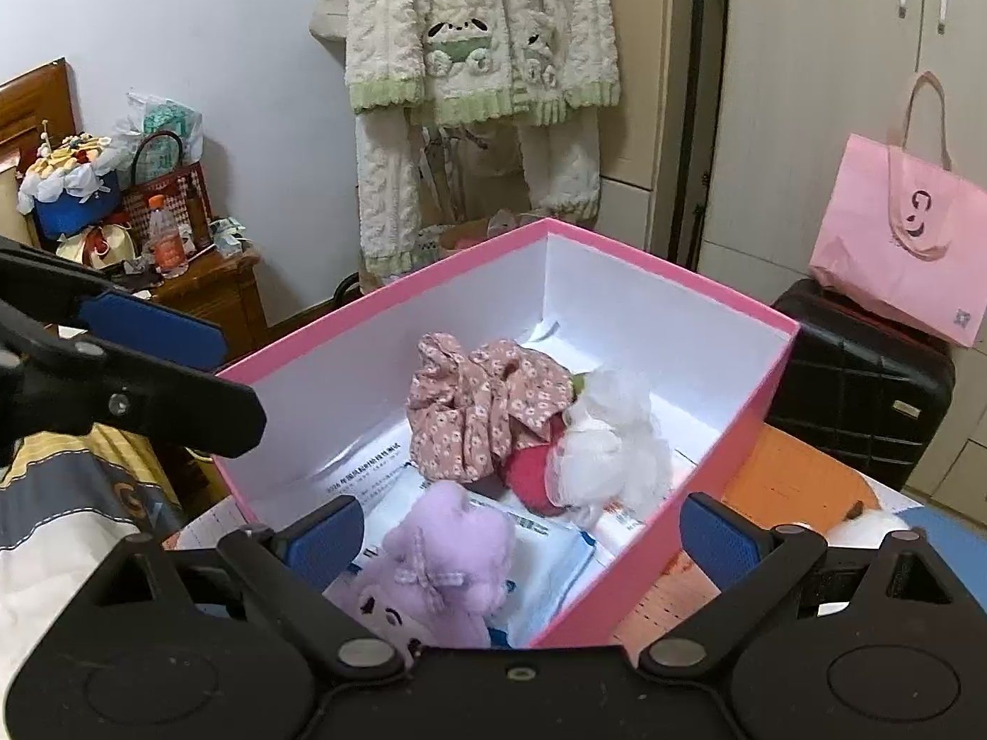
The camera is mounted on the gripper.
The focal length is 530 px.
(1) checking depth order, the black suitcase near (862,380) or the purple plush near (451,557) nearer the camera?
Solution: purple plush
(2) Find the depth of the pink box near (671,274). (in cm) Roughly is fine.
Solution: 34
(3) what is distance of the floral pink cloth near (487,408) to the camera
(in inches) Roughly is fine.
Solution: 11
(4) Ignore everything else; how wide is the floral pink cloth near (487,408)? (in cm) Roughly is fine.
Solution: 9
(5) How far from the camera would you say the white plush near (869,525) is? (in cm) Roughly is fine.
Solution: 22
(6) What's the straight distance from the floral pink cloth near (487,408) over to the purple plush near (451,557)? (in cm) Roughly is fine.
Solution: 10
